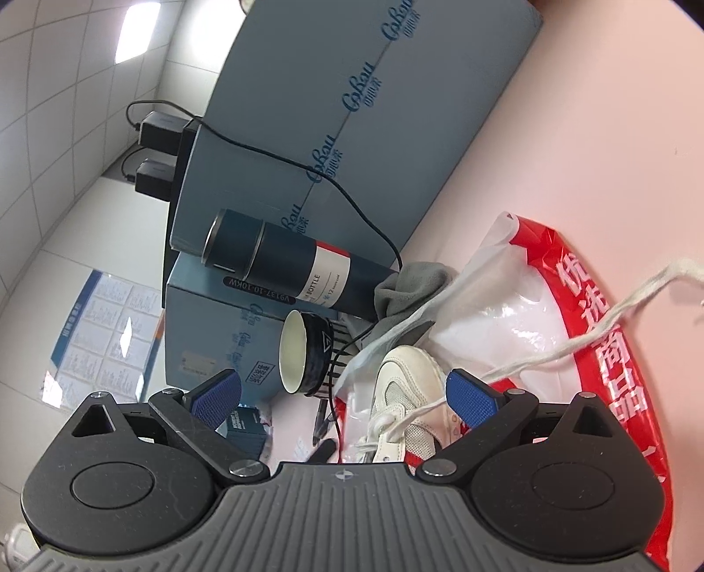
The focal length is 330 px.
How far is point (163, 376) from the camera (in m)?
2.007
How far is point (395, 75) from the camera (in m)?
0.274
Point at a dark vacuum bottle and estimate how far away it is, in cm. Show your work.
Position in the image: (277, 259)
Edge pixels: (286, 294), (306, 236)
Span in pixels = √((306 - 286)² + (294 - 236)²) = 61 px
Physical span ≈ 6.2 cm
Depth = focal length × physical span / span in pixels = 330 × 6.2 / 61 = 33.5 cm
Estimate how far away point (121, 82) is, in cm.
217.8
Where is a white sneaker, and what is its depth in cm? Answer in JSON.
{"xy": [409, 380], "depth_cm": 25.0}
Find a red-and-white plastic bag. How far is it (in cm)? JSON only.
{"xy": [524, 295], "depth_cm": 21.3}
